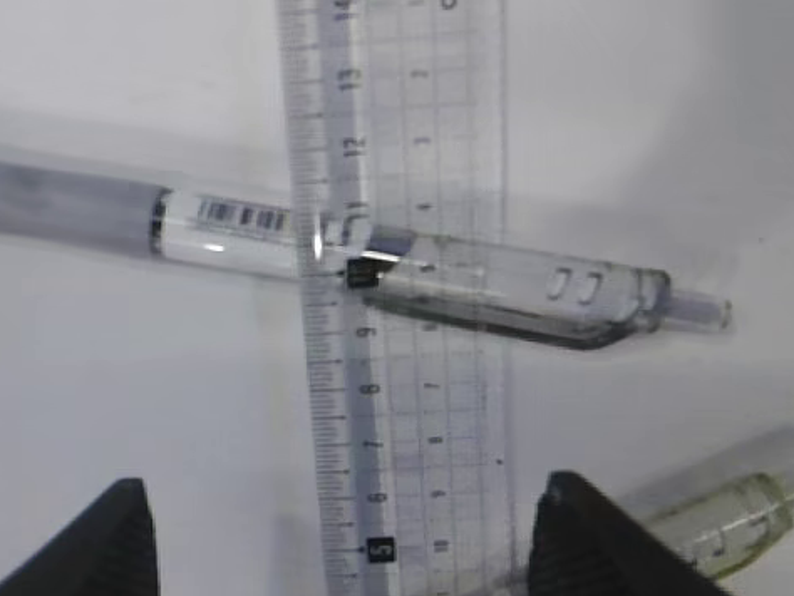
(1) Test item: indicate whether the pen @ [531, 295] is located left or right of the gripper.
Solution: Right.
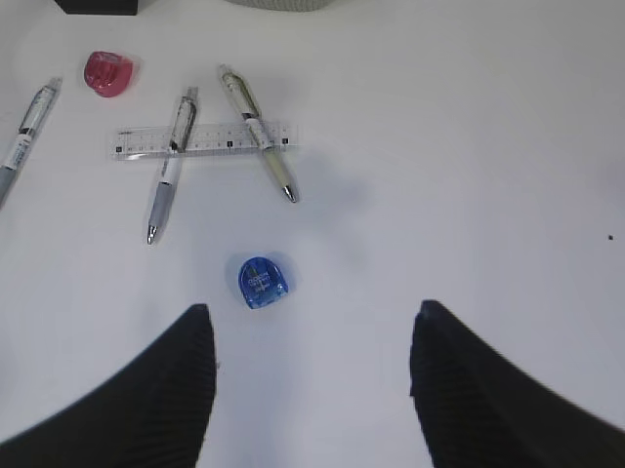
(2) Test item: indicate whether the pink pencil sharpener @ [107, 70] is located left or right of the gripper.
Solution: Left.
